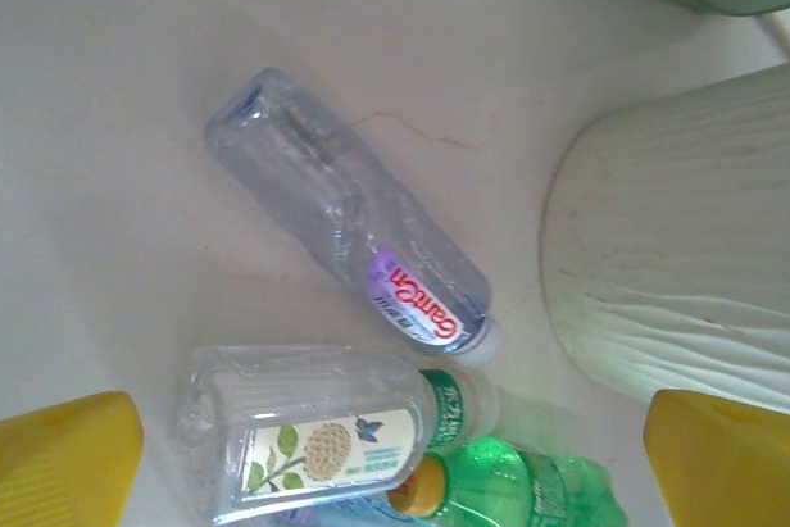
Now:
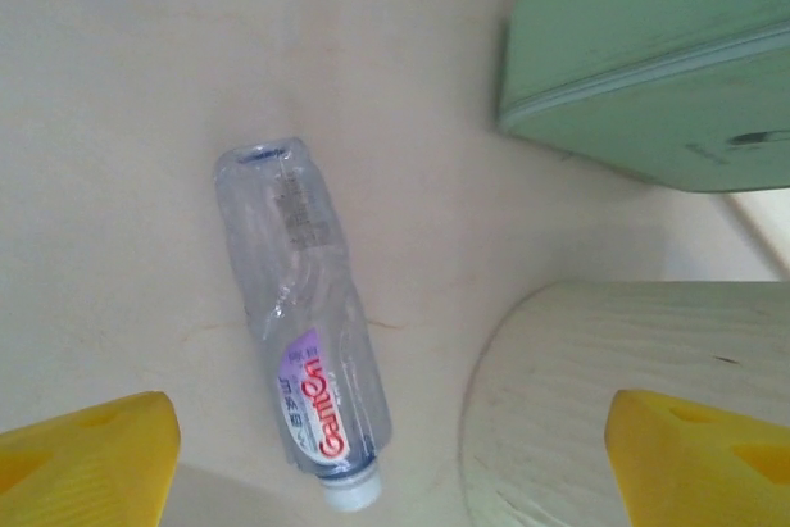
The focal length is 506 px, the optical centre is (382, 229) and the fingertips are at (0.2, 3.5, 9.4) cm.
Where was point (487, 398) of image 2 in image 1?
[565, 212]
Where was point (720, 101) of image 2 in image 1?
out of view
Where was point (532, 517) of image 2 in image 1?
[626, 303]
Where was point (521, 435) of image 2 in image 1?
[606, 232]
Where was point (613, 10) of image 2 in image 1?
out of view
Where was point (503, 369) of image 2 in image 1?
[578, 182]
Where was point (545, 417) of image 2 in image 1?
[630, 208]
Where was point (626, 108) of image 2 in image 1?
out of view
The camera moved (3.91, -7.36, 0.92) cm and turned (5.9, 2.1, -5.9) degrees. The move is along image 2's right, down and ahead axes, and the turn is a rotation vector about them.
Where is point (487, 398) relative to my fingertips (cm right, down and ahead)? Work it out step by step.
Match in image 1: (565, 212)
Lens distortion: small
Corrected for the turn = (565, 212) rotated by (-5.9, -2.1, 5.9) degrees = (543, 282)
Shift in y = 282 − 398 = -116 px
Pixels from centre = 282 − 229 = 53 px
Depth = (focal length × move down − pixels from centre × move ahead) ÷ shift = (506 × (-7.36) − 53 × 0.92) ÷ (-116) = (-3724.16 − 48.76) ÷ (-116) = -3772.92 ÷ (-116) = 32.5 cm
Right of the camera = (x − centre x) × depth ÷ focal length = (487 − 382) × 32.5 ÷ 506 = 6.7 cm
Down from the camera = (y − centre y) × depth ÷ focal length = (398 − 229) × 32.5 ÷ 506 = 10.9 cm
Offset = (right, down, depth) − fingertips = (6.7, 10.9, 32.5) − (0.2, 3.5, 9.4) = (6.5, 7.4, 23.1) cm
Would closing now pinch that exact spot? no
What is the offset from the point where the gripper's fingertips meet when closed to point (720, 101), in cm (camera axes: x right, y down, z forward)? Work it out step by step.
Match in image 1: out of view, so can't triangulate
Depth by eye ≈ 25.0 cm
Right of the camera ≈ 16.9 cm
Down from the camera ≈ -6.4 cm
Offset = (right, down, depth) − fingertips = (16.9, -6.4, 25.0) − (0.2, 3.5, 9.4) = (16.7, -9.9, 15.6) cm
Would closing now pinch that exact spot? no
